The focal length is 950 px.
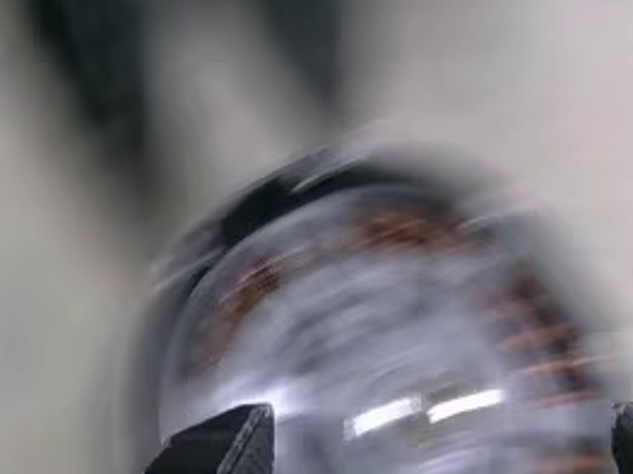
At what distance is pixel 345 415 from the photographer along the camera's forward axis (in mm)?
131

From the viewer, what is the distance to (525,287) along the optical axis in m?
0.141

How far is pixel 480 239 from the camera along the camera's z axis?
143mm

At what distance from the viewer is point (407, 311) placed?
139 millimetres

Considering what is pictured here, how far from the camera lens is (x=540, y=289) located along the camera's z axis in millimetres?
141

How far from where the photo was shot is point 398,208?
142 mm

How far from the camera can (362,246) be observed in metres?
0.142
